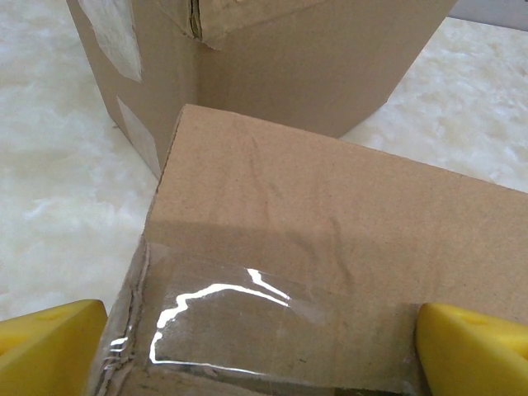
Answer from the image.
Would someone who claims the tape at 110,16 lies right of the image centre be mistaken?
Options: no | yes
yes

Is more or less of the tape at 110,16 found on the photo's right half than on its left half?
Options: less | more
less

